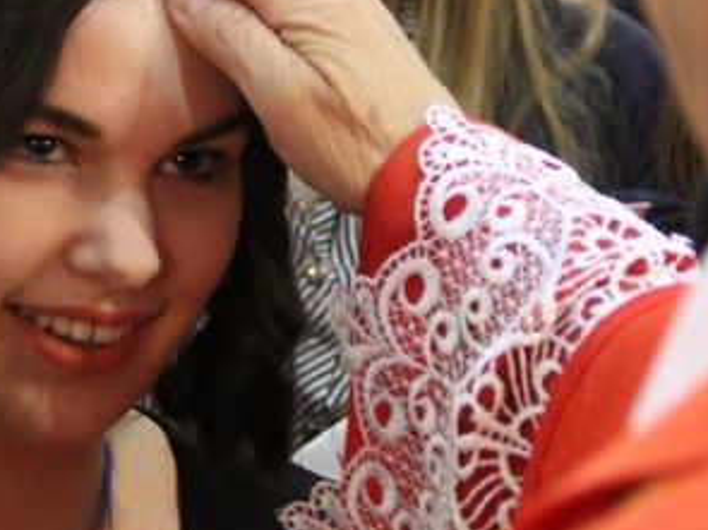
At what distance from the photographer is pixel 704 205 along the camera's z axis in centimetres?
132

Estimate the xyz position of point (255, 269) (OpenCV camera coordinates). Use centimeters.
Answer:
(-9, 0, 237)

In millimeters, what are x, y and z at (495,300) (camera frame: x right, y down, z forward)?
(97, 25, 1764)

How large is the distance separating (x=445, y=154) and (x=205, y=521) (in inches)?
23.2

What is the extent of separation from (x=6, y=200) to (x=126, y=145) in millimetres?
107

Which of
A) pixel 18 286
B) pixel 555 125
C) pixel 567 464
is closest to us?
pixel 567 464

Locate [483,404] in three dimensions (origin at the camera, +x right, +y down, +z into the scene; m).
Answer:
(0.09, 0.09, 1.73)

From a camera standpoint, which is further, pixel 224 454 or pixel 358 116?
pixel 224 454

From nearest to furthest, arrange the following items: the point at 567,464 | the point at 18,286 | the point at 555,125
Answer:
1. the point at 567,464
2. the point at 18,286
3. the point at 555,125

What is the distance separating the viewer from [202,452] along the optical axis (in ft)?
7.91

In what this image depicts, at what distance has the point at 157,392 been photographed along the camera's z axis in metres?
2.45

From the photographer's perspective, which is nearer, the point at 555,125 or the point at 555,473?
the point at 555,473

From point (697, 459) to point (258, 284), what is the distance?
59.1 inches

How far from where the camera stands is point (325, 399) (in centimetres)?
268

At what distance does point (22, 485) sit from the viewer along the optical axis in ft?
7.31

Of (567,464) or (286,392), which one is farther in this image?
(286,392)

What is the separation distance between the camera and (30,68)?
205 centimetres

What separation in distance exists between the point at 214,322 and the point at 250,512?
0.18 m

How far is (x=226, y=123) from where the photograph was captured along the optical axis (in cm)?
213

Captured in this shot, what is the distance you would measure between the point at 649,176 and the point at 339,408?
570 millimetres

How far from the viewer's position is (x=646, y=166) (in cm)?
306

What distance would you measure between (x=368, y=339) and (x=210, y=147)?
1.18ft

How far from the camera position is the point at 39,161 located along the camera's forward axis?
6.84 ft
